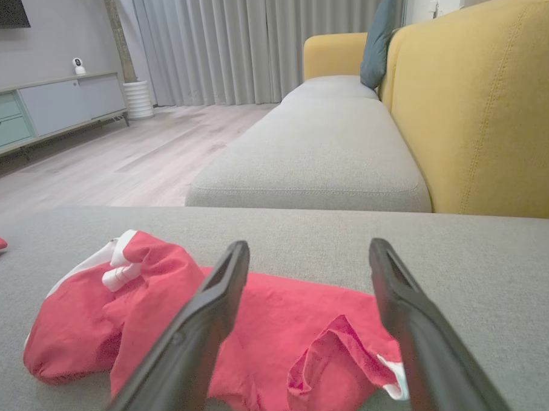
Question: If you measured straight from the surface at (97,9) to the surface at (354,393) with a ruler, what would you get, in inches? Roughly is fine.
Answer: 158 inches

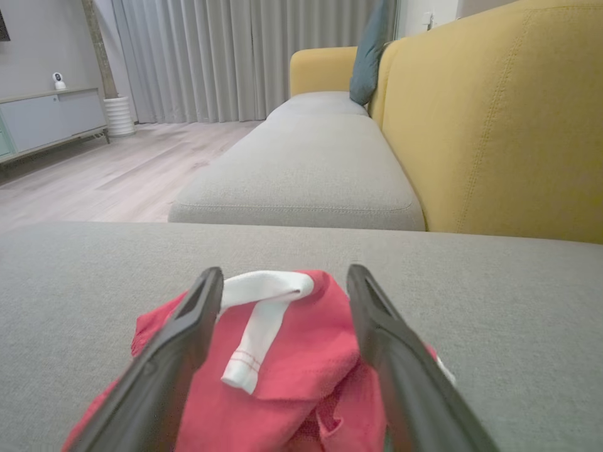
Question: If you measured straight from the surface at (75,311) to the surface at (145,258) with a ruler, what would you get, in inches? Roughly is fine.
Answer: 4 inches

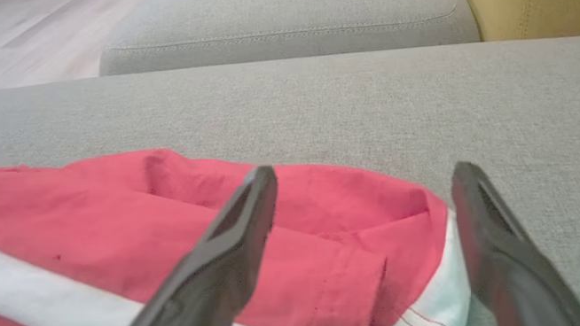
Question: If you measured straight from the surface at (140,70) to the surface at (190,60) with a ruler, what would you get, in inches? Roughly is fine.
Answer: 3 inches

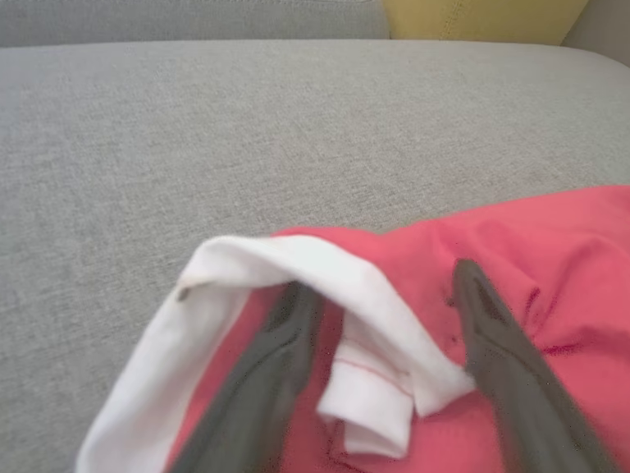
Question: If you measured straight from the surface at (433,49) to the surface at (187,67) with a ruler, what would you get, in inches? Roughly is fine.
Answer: 8 inches

